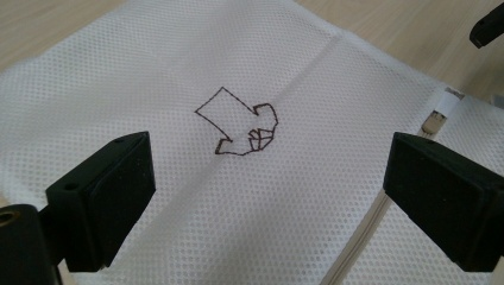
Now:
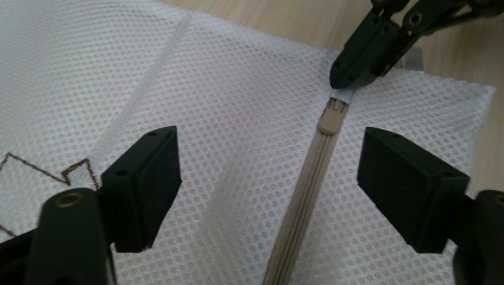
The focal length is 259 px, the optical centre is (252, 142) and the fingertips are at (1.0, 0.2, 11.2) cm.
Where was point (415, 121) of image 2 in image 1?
[489, 147]
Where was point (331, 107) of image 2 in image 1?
[433, 116]
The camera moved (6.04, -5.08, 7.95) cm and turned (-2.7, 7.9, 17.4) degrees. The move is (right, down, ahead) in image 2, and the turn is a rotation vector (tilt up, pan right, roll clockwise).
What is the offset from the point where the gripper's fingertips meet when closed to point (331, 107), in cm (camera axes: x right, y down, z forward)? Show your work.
In image 1: (433, 116)
Lens distortion: small
With the camera's turn undone = (433, 116) rotated by (2.7, -7.9, -17.4) degrees = (370, 62)
Disparity in y = 62 - 107 = -45 px
Pixels from centre = 62 - 142 = -80 px
Depth = (focal length * move down - pixels from centre * move ahead) / disparity = (259 * (-5.08) - (-80) * 7.95) / (-45) = (-1315.72 - (-636)) / (-45) = -679.72 / (-45) = 15.1 cm
Right of the camera = (x - centre x) * depth / focal length = (331 - 252) * 15.1 / 259 = 4.6 cm
Down from the camera = (y - centre y) * depth / focal length = (107 - 142) * 15.1 / 259 = -2.0 cm
From the fingertips = (right, down, depth) - fingertips = (4.6, -2.0, 15.1) - (1.0, 0.2, 11.2) = (3.6, -2.2, 3.9) cm
Would the fingertips close on that exact spot? no
